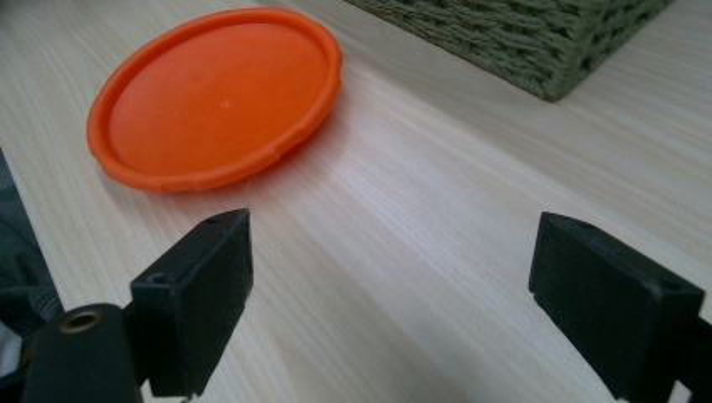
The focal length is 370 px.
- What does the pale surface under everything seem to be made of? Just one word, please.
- Wood
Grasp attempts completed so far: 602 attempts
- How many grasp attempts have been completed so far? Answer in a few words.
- 602 attempts
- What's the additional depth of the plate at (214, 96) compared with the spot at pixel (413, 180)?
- Approximately 4.7 centimetres.
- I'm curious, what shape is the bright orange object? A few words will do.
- Round, with a raised rim
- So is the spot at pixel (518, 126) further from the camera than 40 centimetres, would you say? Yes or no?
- No.
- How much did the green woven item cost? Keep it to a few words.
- Can't tell from the photo
